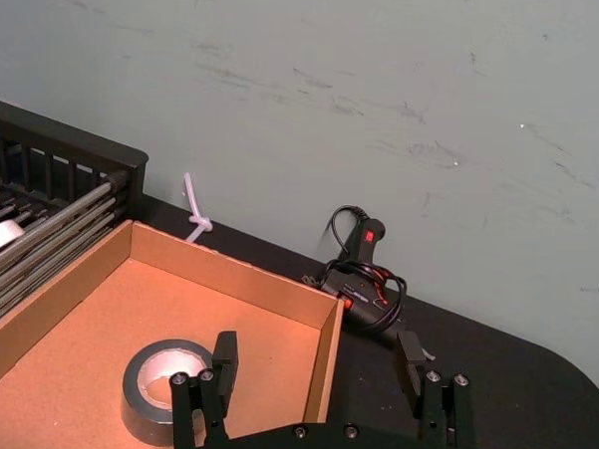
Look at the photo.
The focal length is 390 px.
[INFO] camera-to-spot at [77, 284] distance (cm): 29.1
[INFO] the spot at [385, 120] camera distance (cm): 36.8
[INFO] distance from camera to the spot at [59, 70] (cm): 42.7
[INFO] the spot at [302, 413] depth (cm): 27.8
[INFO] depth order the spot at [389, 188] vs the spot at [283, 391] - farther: spot at [389, 188]
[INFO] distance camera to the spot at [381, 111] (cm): 36.4
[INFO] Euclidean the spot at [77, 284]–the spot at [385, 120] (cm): 29.4
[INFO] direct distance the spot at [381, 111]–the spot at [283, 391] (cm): 25.7
